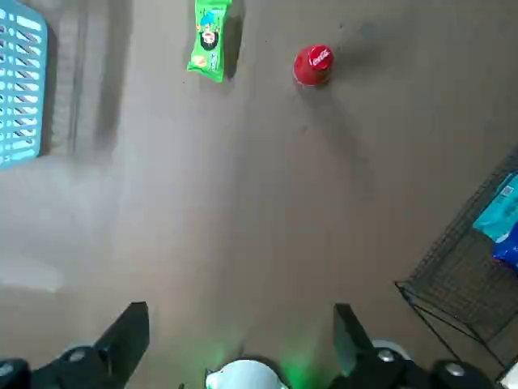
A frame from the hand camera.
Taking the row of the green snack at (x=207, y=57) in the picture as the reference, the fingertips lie below it.
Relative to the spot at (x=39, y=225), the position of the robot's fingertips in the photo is lower.
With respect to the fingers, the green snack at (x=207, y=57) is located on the left.
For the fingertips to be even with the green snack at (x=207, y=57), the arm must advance 36.2 centimeters.
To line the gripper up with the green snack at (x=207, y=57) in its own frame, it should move 7.5 centimeters left and 23.1 centimeters up.
